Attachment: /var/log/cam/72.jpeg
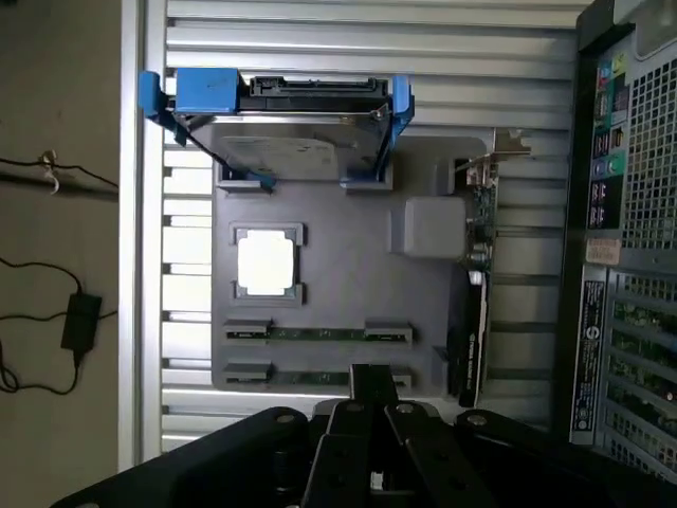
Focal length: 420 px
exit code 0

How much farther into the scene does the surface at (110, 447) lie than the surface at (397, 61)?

~36.0 inches

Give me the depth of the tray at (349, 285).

~13.1 inches

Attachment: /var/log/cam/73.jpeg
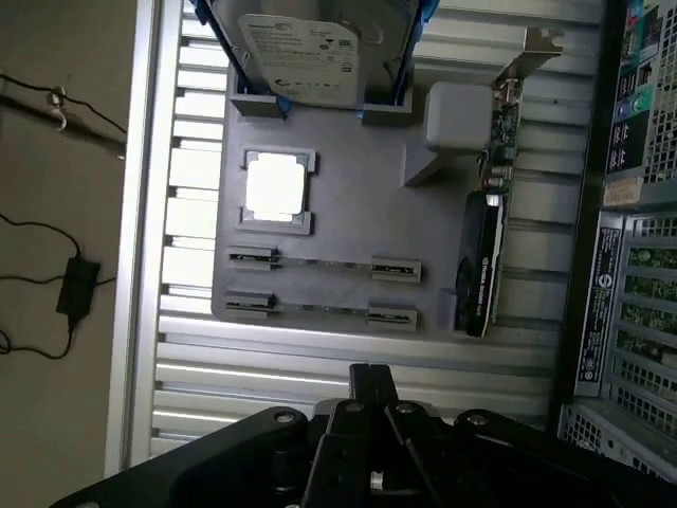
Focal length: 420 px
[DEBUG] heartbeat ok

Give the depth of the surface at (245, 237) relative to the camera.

~12.8 inches

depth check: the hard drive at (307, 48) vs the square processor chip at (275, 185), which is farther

the square processor chip

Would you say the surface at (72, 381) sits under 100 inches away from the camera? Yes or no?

yes

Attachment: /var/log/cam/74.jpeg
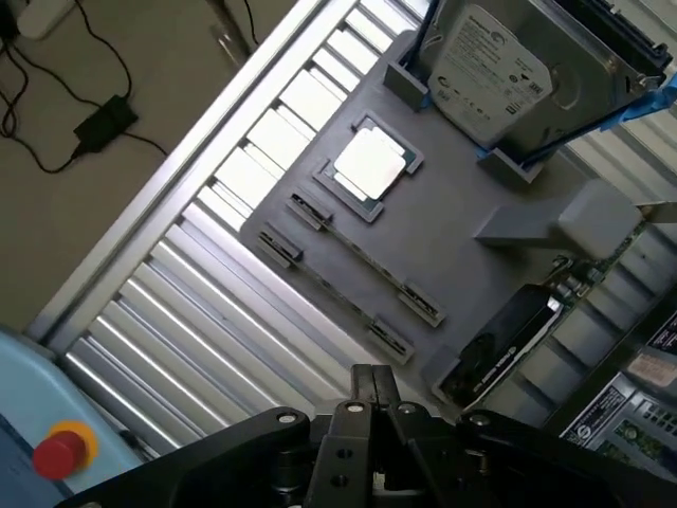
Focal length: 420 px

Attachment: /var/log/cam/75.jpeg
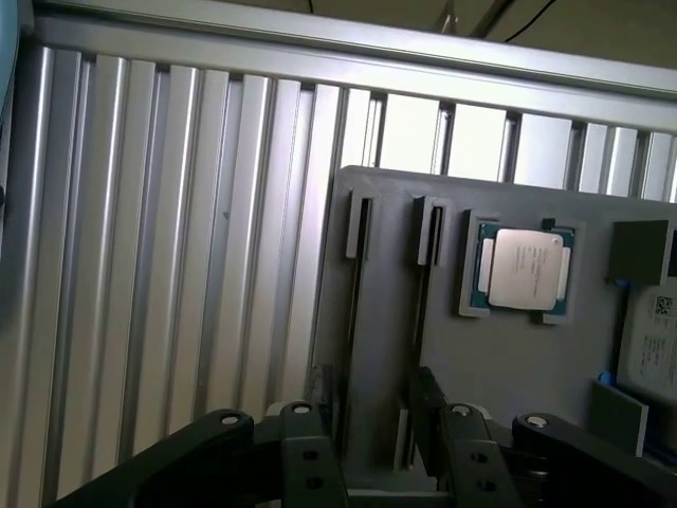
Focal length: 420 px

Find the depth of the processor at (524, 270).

~8.7 inches

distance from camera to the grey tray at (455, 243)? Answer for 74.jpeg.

~12.6 inches

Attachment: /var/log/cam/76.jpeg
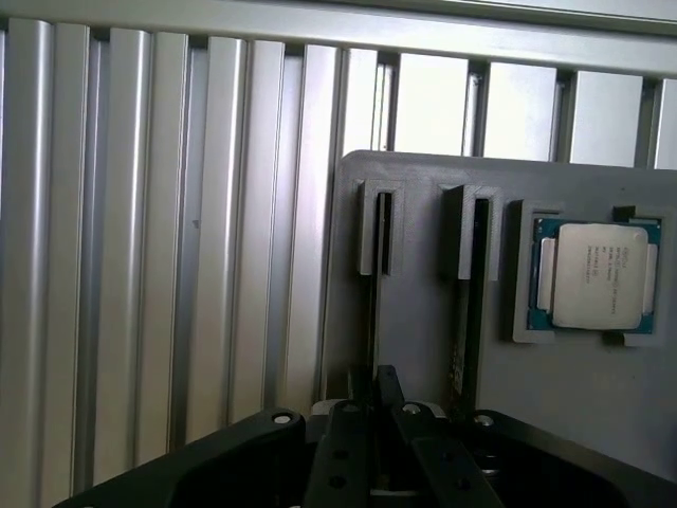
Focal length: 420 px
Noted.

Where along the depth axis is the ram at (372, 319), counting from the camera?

~6.6 inches

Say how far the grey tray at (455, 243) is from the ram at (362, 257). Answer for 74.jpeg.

~2.9 inches

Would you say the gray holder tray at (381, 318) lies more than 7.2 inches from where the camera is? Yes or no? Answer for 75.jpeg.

yes

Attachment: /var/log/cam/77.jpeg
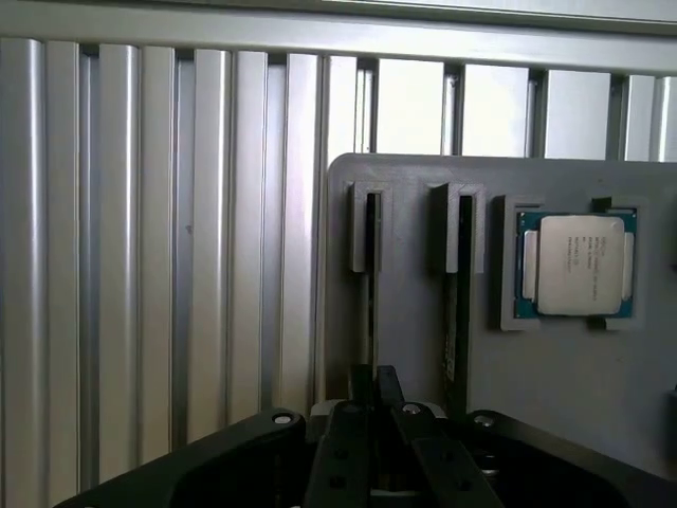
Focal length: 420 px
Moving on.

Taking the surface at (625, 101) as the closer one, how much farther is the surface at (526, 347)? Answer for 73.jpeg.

~1.7 inches

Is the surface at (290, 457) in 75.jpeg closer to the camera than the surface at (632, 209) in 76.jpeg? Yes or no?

yes

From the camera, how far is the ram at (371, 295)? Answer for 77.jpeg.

~6.8 inches

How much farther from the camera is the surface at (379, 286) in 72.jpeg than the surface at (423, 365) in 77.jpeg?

5.8 inches

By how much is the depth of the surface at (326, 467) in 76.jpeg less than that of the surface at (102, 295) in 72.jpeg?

44.8 inches

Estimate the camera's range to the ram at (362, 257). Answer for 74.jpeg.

~12.5 inches

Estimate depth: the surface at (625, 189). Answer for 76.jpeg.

~7.0 inches

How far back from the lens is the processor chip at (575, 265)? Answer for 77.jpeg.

~6.8 inches

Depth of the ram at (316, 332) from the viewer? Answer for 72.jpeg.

~13.1 inches

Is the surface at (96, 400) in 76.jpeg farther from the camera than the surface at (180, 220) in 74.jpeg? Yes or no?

no

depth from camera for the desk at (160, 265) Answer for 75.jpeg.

~9.2 inches

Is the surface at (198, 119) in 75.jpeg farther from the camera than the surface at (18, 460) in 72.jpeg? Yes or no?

no

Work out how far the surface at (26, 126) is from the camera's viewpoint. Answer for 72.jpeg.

~48.7 inches

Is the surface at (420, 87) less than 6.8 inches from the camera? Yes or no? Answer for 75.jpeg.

no

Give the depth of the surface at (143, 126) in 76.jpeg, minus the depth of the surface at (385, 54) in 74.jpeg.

-5.6 inches

